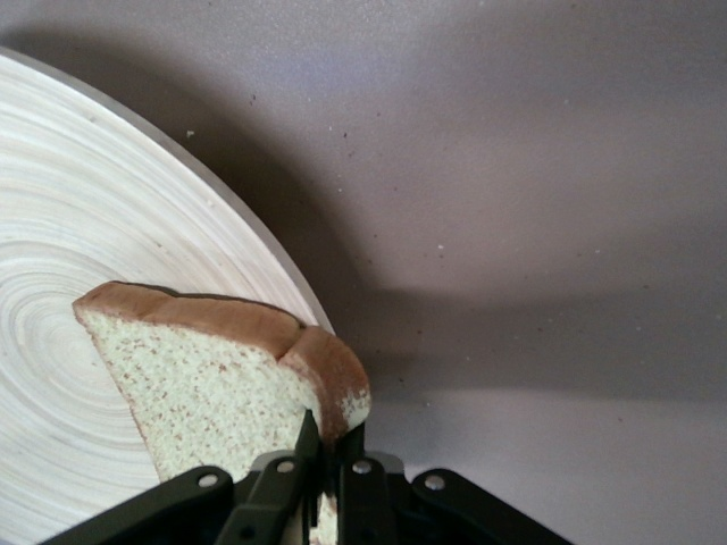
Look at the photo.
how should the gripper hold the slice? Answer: gently, by the crust edge
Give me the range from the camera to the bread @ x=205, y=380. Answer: 15.1 cm
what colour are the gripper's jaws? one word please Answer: black
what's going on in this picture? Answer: a black gripper is at the edge of a slice of bread on a round, pale plate or board, which sits on a speckled grey surface.
